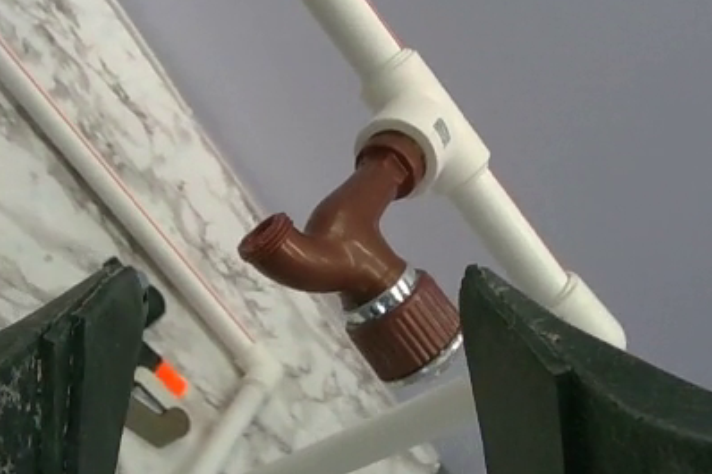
how far ahead along the gripper direction is the white pipe at pixel (417,421)
(Unit: centimetres) Answer in JSON. Answer: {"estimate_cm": 7}
How far does the arm still need to advance before the fingertips are even with the dark brown faucet at pixel (401,319) (centimetres)? Answer in JSON. Answer: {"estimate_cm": 4}
Horizontally speaking, is the white pipe at pixel (417,421) right of the tool tip? Answer in JSON. Answer: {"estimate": true}
Sighting down the gripper, is the dark brown faucet at pixel (401,319) within 4 centimeters of that line? Answer in JSON. Answer: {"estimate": false}
